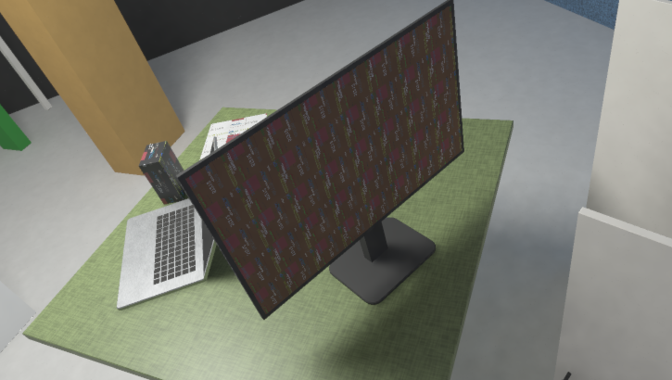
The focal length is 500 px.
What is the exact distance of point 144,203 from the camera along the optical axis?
1.55 m

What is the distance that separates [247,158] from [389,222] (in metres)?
0.54

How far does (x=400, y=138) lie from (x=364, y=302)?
36.9 cm

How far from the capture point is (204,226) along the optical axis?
4.362 ft

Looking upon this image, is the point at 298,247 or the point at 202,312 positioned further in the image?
the point at 202,312

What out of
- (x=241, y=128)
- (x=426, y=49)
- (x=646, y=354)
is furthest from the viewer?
(x=241, y=128)

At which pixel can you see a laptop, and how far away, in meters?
[164, 252], 1.343 meters

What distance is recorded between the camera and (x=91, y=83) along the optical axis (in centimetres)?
258.2

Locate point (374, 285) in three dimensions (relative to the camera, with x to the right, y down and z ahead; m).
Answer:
(0.088, 0.213, 1.105)

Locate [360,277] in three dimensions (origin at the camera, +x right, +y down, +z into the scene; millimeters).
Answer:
(56, 201, 1130)

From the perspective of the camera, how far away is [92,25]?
8.386ft

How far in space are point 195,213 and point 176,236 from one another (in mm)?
90

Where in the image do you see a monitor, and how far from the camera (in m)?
[338,171], 0.940 m

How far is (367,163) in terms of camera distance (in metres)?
0.98

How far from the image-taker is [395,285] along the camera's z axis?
42.95 inches

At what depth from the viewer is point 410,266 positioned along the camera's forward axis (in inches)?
44.08

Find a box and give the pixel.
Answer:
[162,171]

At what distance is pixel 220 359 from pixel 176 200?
0.60 meters

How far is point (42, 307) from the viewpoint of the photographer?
2.35 meters

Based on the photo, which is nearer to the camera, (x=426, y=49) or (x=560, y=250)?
(x=426, y=49)
